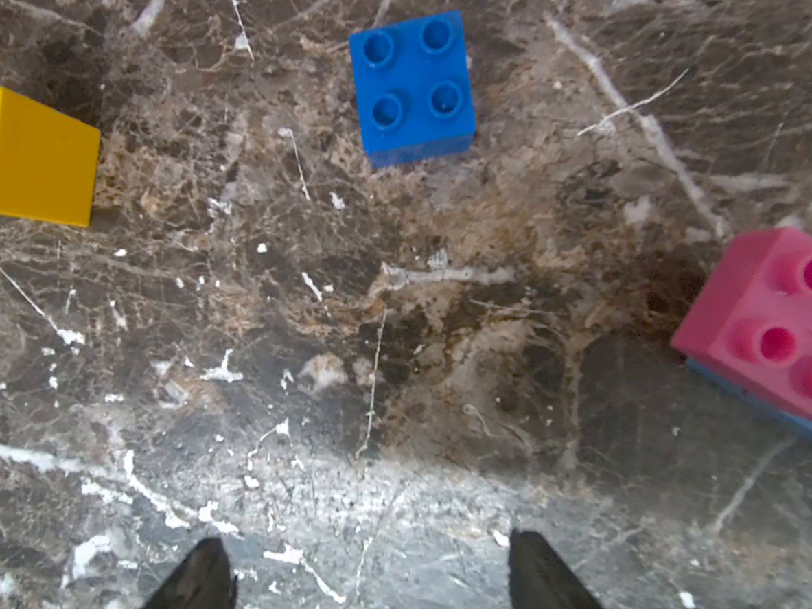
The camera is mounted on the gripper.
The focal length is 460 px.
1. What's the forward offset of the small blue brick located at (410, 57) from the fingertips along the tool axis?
80 millimetres
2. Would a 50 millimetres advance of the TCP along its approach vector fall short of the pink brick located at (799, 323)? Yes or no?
No
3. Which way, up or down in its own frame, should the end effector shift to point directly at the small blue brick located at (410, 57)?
Up
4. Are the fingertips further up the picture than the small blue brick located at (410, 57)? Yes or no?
No
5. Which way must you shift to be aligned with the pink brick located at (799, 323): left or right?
Right
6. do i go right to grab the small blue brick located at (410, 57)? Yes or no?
Yes
